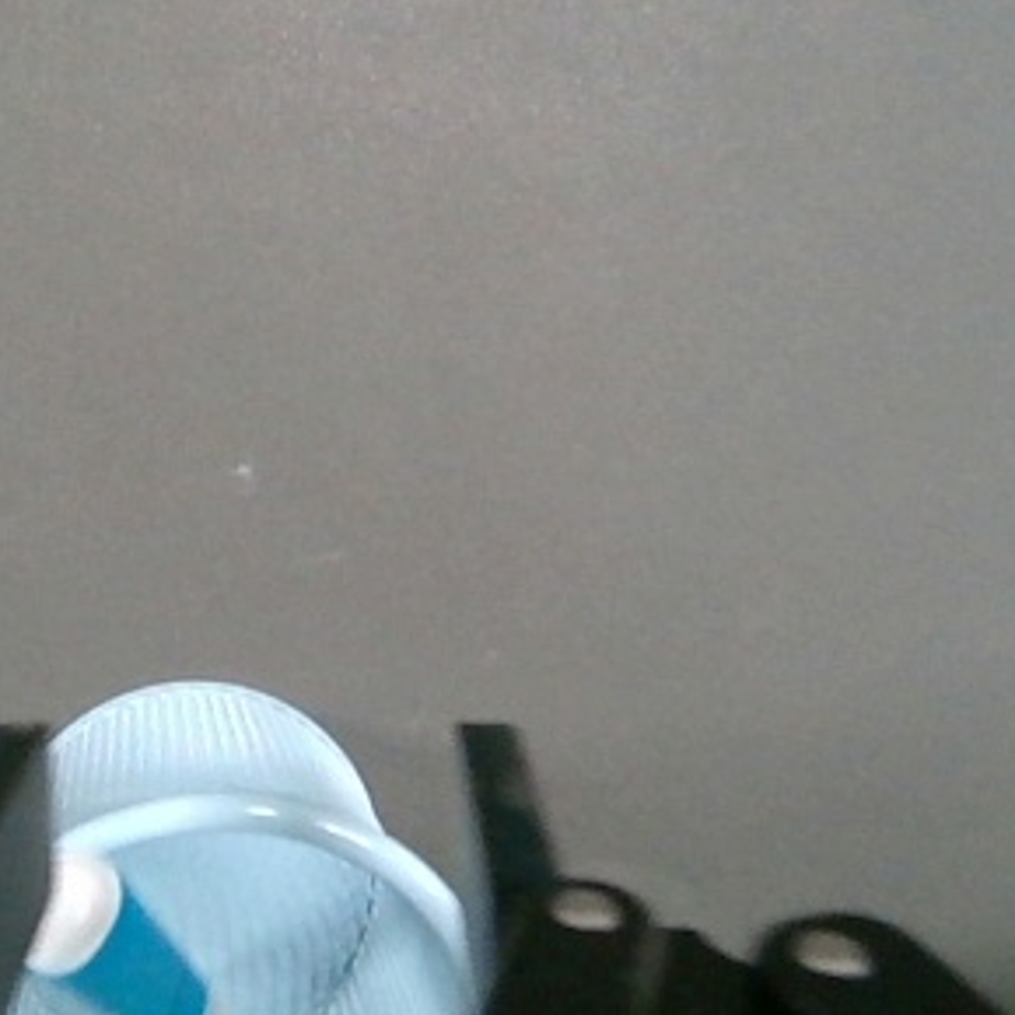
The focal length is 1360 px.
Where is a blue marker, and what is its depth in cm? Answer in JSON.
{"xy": [103, 946], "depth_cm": 18.1}
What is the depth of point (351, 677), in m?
0.288
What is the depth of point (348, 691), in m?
0.287
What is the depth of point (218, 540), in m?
0.284
